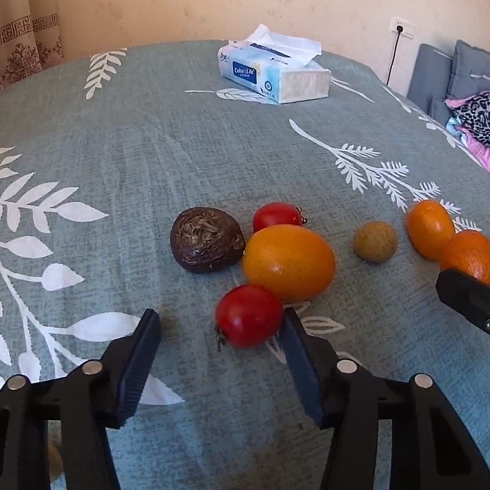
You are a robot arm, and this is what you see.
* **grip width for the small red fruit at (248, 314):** 1.1 inches
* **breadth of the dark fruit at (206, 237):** 1.5 inches
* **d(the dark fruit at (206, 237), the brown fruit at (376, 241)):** 3.8 inches
